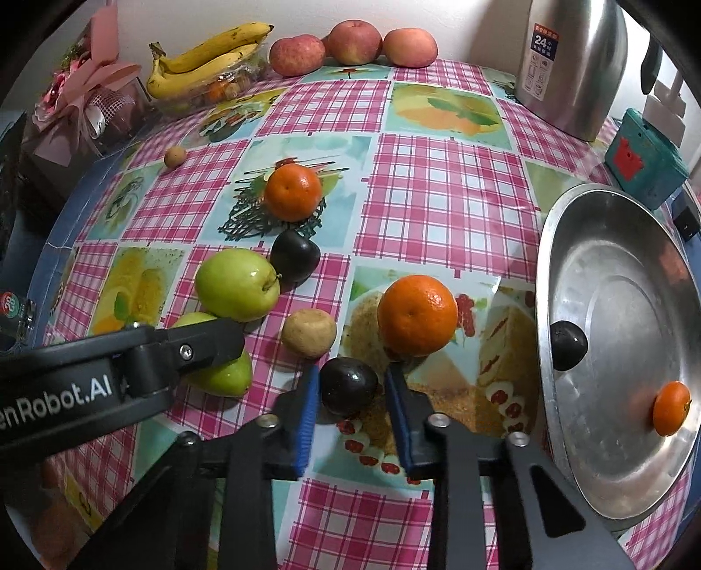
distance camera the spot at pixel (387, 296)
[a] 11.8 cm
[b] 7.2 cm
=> a
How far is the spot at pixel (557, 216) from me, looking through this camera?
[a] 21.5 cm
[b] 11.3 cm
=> b
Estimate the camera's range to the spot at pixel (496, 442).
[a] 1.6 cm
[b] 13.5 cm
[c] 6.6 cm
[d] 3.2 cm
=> c
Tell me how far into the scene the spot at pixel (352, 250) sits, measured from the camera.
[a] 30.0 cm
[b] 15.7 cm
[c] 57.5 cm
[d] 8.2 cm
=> b
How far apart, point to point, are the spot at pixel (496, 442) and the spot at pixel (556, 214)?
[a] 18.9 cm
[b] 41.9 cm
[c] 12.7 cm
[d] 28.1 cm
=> c
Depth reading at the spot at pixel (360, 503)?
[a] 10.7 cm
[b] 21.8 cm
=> a
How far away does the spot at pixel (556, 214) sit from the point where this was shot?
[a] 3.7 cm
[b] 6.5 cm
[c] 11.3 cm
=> c
